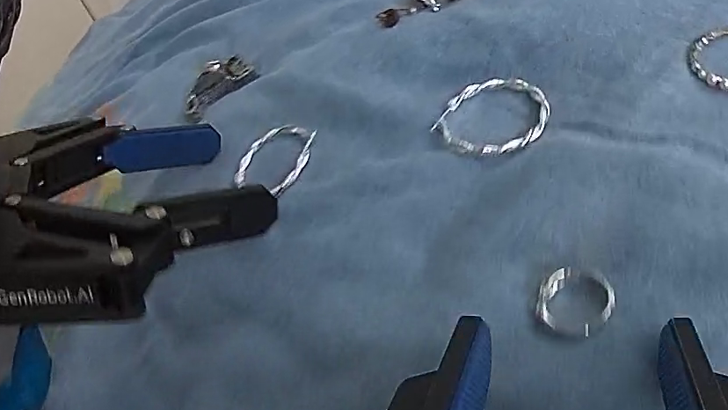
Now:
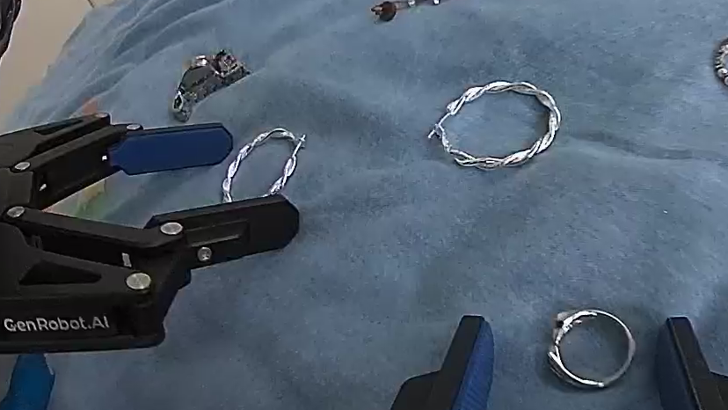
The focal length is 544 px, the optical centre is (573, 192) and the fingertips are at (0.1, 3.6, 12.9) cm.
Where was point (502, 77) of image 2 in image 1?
[497, 76]
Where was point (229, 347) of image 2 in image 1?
[249, 324]
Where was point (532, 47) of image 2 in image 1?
[524, 47]
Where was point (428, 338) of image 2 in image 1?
[433, 309]
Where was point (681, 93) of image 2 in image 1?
[659, 86]
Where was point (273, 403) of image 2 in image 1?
[291, 371]
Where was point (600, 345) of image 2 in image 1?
[583, 300]
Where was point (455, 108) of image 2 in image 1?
[455, 104]
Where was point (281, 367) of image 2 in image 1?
[299, 338]
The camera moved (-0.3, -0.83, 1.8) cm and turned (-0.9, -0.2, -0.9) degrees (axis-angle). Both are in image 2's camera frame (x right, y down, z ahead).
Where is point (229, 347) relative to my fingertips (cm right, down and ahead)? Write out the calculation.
Match in image 1: (249, 324)
Lens distortion: too large to triangulate
Depth by eye: about 14.3 cm
Right of the camera: about -11.0 cm
Down from the camera: about 4.9 cm
Offset = (right, down, depth) - fingertips = (-11.0, 4.9, 14.3) - (0.1, 3.6, 12.9) = (-11.1, 1.3, 1.4) cm
Between the fingers? no
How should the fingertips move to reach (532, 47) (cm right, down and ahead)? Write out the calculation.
Match in image 1: (524, 47)
Lens distortion: too large to triangulate
Depth by eye: about 18.9 cm
Right of the camera: about -1.5 cm
Down from the camera: about -5.2 cm
Offset = (right, down, depth) - fingertips = (-1.5, -5.2, 18.9) - (0.1, 3.6, 12.9) = (-1.6, -8.8, 6.0) cm
Between the fingers? no
